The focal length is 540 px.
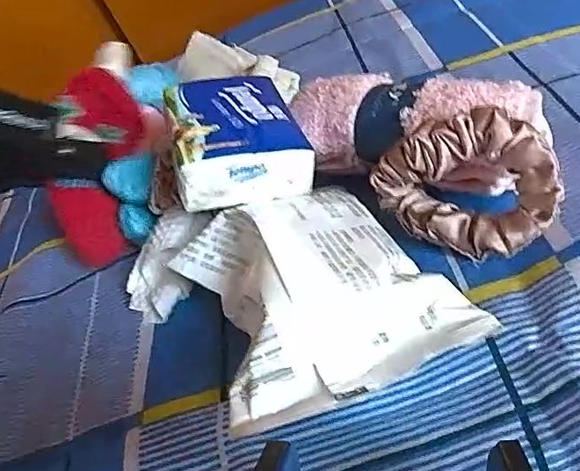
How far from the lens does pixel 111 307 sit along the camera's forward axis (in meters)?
0.264

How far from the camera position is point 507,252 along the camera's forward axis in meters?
0.174

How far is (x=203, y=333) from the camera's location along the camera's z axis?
0.728 ft

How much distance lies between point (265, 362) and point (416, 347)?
45 millimetres

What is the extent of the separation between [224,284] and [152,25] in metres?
0.382

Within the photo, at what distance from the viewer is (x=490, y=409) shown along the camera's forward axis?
14.3 cm

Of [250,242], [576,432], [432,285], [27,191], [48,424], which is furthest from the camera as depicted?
[27,191]

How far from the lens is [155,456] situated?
18.7 cm

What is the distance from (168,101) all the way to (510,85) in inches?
5.78

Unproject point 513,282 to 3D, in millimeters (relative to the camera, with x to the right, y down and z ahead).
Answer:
(75, 15, 171)

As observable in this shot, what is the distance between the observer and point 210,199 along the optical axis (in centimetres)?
21.1

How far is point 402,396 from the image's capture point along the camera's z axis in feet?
0.524

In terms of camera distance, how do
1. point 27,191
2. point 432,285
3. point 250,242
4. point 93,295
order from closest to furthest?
point 432,285, point 250,242, point 93,295, point 27,191

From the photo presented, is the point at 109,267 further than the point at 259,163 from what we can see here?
Yes

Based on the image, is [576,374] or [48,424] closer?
[576,374]

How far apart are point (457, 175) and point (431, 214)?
0.017 meters

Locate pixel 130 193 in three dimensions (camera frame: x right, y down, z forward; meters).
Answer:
(-0.080, -0.022, 0.264)

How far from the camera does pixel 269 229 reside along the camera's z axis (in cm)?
18.0

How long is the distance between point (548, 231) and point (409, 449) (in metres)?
0.094

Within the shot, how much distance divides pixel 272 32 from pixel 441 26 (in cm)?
15.3

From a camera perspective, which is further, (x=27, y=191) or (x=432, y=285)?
(x=27, y=191)

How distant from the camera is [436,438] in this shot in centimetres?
14.5

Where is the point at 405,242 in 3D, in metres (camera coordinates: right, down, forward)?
(0.045, 0.003, 0.208)
